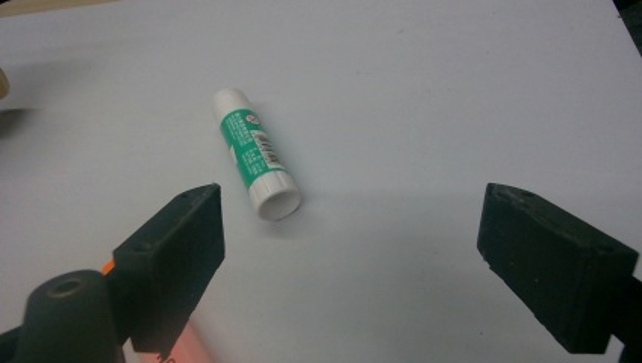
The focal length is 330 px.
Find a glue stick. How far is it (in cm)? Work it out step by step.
Position in the image: (252, 152)
Endpoints: (235, 163), (271, 143)
Size in the image = sqrt((271 - 235)**2 + (163 - 143)**2) = 41 px
True size ~ 2.3 cm
Depth = focal length * true size / size in the image = 330 * 2.3 / 41 = 18.5 cm
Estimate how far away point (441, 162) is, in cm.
18.0
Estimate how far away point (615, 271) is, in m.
0.061
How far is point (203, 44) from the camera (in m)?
0.302
